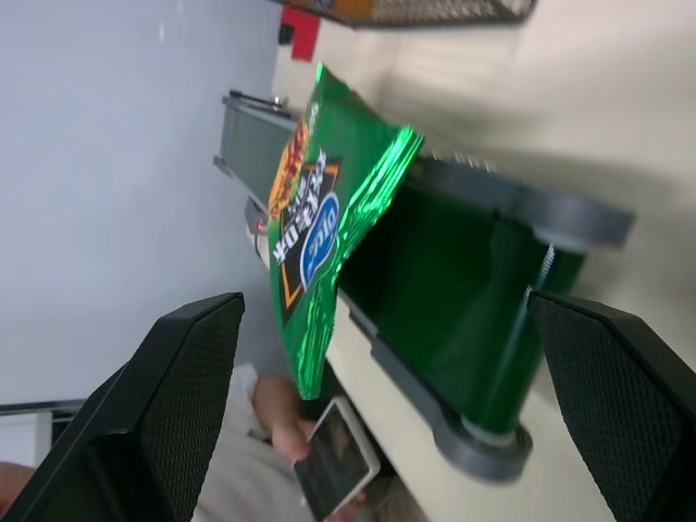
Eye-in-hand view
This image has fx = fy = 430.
I want to know how far the bag seen at x=325, y=219 is from the camera. Use cm.
=> 21.4
